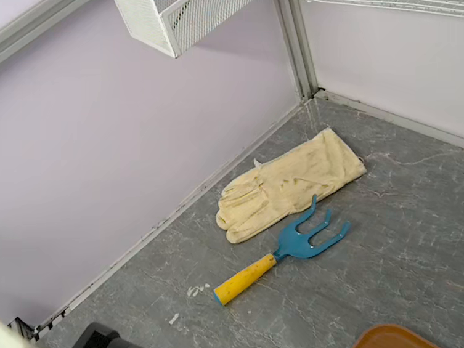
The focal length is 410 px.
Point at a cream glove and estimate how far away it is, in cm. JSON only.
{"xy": [272, 192], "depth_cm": 69.8}
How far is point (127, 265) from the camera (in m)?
0.744
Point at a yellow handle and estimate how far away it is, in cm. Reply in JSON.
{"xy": [230, 289], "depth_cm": 60.0}
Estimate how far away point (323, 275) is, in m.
0.570
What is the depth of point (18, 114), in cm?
61.2
